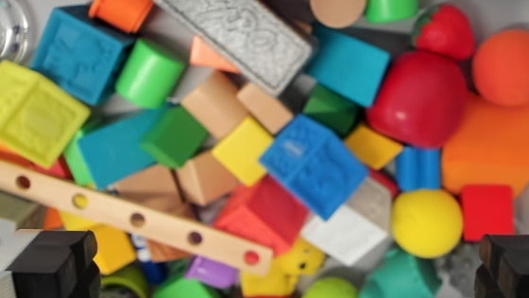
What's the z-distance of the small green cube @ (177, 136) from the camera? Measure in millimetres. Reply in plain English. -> Depth: 391 millimeters.
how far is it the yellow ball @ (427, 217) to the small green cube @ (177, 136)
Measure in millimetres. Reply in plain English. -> Somewhere around 217 millimeters.
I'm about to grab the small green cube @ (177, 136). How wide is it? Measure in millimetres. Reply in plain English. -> Best guess: 47 millimeters.
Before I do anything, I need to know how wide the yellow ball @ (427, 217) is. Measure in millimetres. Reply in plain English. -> roughly 58 millimeters
